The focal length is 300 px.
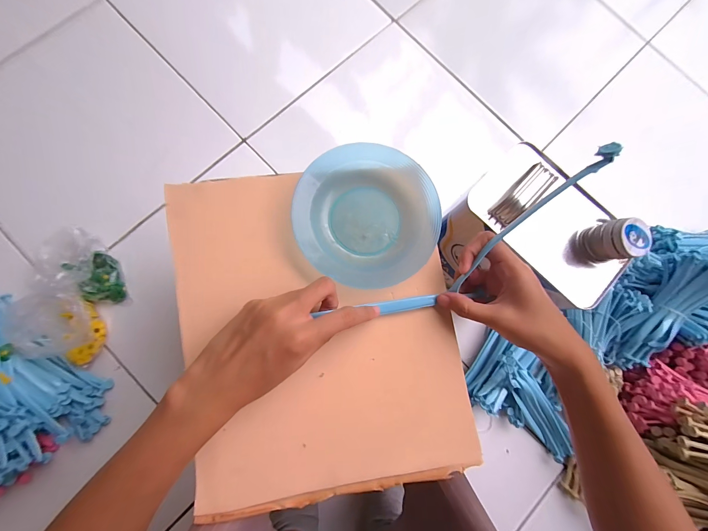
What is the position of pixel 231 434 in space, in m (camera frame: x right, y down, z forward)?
(-0.102, 0.142, 0.250)

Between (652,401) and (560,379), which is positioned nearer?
(560,379)

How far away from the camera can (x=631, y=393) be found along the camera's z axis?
1.567 feet

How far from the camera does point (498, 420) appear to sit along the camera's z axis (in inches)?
19.79

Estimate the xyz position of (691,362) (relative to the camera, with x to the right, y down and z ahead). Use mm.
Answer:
(528, 152, 466)

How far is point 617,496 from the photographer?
9.00 inches

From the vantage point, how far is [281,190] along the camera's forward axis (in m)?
0.280

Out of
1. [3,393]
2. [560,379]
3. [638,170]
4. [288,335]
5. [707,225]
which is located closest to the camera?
[288,335]

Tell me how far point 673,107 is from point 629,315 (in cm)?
59.0

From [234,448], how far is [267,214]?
20.3 centimetres

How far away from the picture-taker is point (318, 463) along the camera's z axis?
0.251 meters

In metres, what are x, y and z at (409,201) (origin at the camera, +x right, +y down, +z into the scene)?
(0.052, -0.060, 0.281)

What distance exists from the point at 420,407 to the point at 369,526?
0.971ft

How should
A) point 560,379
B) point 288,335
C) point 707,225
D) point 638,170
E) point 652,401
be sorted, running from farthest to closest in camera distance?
point 638,170 → point 707,225 → point 652,401 → point 560,379 → point 288,335

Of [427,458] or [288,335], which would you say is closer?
[288,335]

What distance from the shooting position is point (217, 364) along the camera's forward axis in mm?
211

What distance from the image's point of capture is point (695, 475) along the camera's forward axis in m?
0.402

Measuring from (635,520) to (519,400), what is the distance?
26.1cm

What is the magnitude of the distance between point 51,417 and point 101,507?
0.334 metres

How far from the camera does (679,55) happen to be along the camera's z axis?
83.4 cm

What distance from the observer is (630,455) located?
0.722ft

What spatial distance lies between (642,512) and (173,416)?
0.343 metres

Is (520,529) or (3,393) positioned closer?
(3,393)
